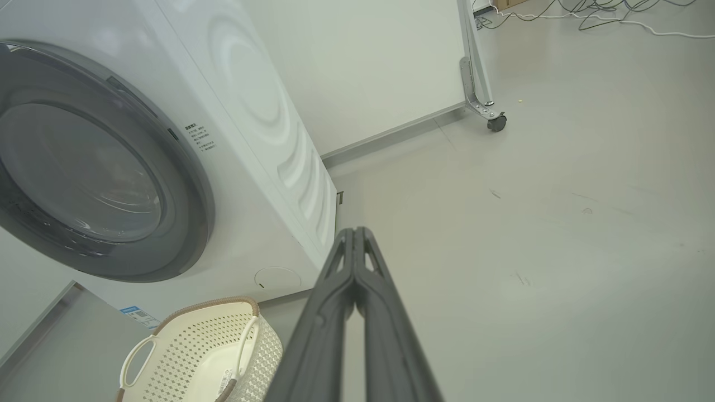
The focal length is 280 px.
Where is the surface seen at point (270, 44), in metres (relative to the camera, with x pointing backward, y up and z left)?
(-0.923, 0.533, 0.295)

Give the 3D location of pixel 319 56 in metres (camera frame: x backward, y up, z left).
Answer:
(-0.962, 0.512, 0.133)

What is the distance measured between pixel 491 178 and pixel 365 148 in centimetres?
60.6

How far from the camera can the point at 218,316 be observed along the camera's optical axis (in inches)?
24.36

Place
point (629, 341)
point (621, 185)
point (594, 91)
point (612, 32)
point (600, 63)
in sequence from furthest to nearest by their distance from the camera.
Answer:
point (612, 32) > point (600, 63) > point (594, 91) > point (621, 185) > point (629, 341)

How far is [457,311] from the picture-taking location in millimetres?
534

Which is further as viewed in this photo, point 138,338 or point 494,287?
point 138,338

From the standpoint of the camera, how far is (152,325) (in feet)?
2.534

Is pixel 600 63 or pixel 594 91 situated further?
pixel 600 63

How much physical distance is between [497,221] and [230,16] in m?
0.753

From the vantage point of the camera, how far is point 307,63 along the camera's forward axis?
0.971 metres

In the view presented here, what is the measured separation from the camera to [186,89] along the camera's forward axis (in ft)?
1.301

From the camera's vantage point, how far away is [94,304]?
43.33 inches

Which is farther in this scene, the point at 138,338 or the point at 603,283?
the point at 138,338

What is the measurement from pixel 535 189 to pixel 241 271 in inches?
29.54

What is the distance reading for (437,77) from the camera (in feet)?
3.400

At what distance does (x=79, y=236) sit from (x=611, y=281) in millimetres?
1039

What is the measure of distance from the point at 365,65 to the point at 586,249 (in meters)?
0.857

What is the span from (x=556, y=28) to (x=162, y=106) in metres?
2.071

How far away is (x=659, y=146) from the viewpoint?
0.646 metres

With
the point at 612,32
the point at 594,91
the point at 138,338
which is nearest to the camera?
the point at 138,338

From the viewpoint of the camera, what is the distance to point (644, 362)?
36.8 cm

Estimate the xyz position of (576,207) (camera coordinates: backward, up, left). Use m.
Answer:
(-0.612, -0.013, -0.494)
